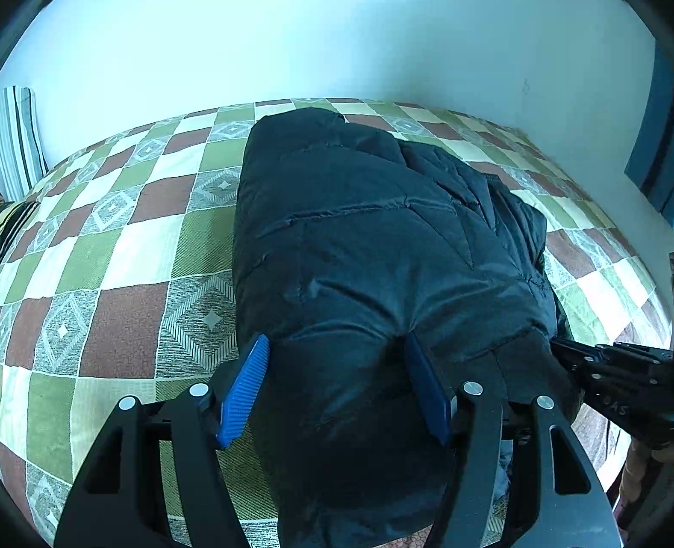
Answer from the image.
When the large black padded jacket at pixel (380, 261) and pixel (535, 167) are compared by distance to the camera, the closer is the large black padded jacket at pixel (380, 261).
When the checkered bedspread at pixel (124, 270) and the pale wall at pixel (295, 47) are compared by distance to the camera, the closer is the checkered bedspread.
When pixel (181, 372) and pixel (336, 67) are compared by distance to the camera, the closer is pixel (181, 372).
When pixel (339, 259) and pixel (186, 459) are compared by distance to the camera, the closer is pixel (186, 459).
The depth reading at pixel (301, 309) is 115 millimetres.
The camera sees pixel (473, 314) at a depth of 123 millimetres.
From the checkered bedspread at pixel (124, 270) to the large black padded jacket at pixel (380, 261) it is 283 millimetres.
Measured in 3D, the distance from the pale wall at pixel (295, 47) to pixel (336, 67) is 138 millimetres.
